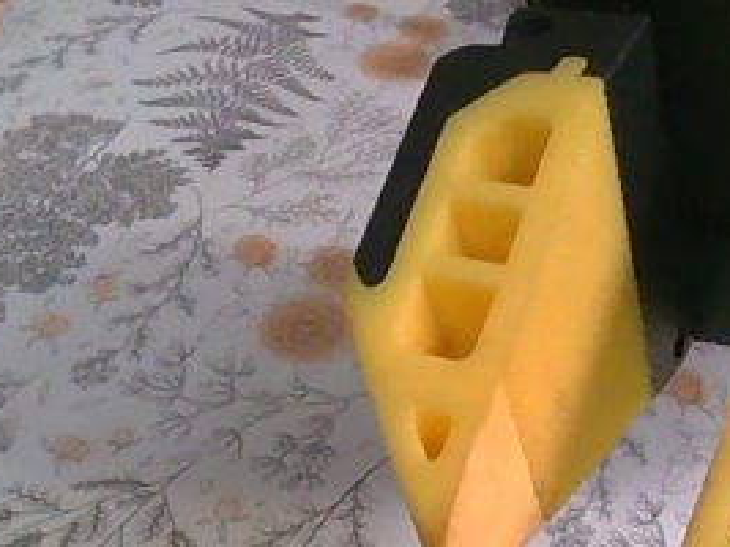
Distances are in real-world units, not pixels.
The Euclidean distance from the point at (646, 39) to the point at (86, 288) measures 38 cm.
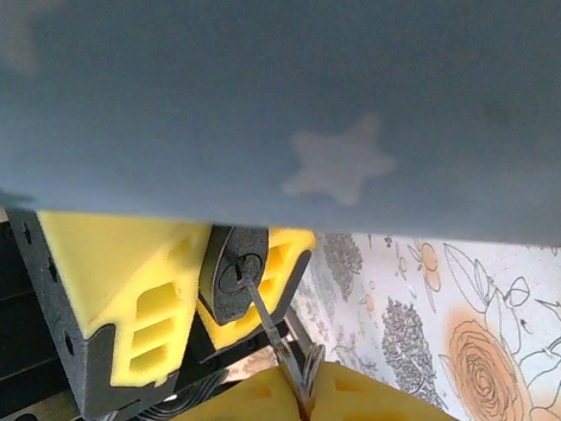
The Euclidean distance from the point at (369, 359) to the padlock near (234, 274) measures 18 cm.
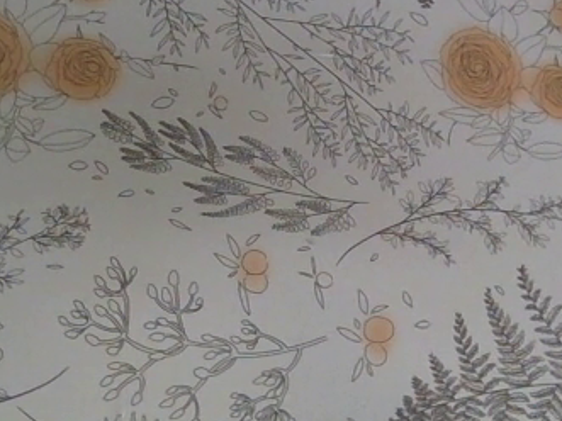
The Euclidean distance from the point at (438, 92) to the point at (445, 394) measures 13 cm.
